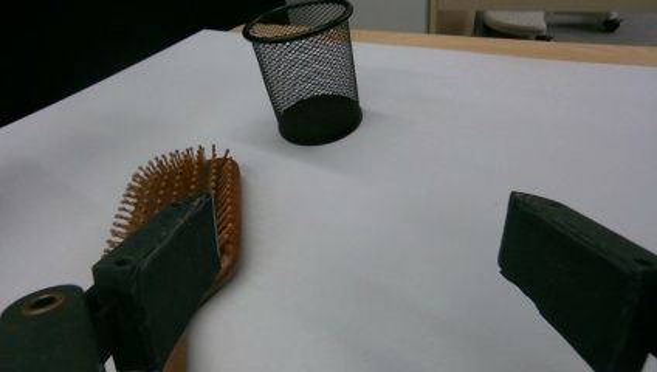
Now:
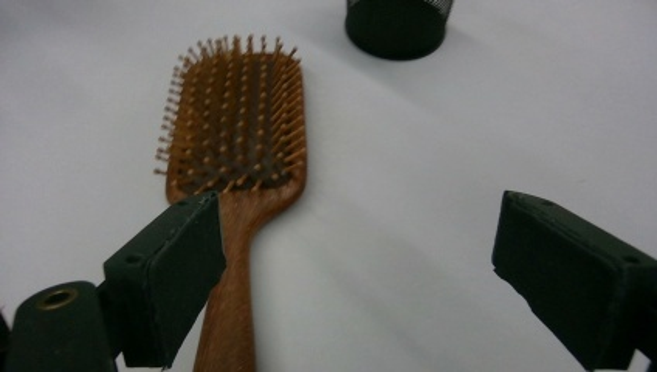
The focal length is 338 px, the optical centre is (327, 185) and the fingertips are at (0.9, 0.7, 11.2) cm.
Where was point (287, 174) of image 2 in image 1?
[220, 250]
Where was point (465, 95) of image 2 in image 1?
[385, 157]
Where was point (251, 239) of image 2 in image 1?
[188, 317]
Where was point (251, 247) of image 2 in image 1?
[191, 327]
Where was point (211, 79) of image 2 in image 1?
[163, 183]
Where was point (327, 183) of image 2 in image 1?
[265, 255]
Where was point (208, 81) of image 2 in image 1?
[160, 185]
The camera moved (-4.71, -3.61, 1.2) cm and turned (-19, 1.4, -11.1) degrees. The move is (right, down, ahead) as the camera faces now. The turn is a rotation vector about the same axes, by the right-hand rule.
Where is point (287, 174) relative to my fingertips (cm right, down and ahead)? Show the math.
Same point in image 1: (220, 250)
Lens distortion: small
Without the rotation = (220, 250) rotated by (19, -1.4, 11.1) degrees = (211, 115)
Disparity in x = 211 - 287 = -76 px
Pixels from centre = 211 - 327 = -116 px
Depth = (focal length * move right - pixels from centre * move ahead) / disparity = (338 * (-4.71) - (-116) * 1.2) / (-76) = (-1591.98 - (-139.2)) / (-76) = -1452.78 / (-76) = 19.1 cm
Right of the camera = (x - centre x) * depth / focal length = (287 - 327) * 19.1 / 338 = -2.3 cm
Down from the camera = (y - centre y) * depth / focal length = (174 - 185) * 19.1 / 338 = -0.6 cm
Offset = (right, down, depth) - fingertips = (-2.3, -0.6, 19.1) - (0.9, 0.7, 11.2) = (-3.2, -1.3, 7.9) cm
Would the fingertips close on that exact spot? no
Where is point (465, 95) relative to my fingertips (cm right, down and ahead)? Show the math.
Same point in image 1: (385, 157)
Lens distortion: small
Without the rotation = (385, 157) rotated by (19, -1.4, 11.1) degrees = (397, 50)
Disparity in x = 397 - 465 = -68 px
Pixels from centre = 397 - 327 = 70 px
Depth = (focal length * move right - pixels from centre * move ahead) / disparity = (338 * (-4.71) - 70 * 1.2) / (-68) = (-1591.98 - 84) / (-68) = -1675.98 / (-68) = 24.6 cm
Right of the camera = (x - centre x) * depth / focal length = (465 - 327) * 24.6 / 338 = 10.0 cm
Down from the camera = (y - centre y) * depth / focal length = (95 - 185) * 24.6 / 338 = -6.6 cm
Offset = (right, down, depth) - fingertips = (10.0, -6.6, 24.6) - (0.9, 0.7, 11.2) = (9.1, -7.3, 13.4) cm
Would the fingertips close on that exact spot? no
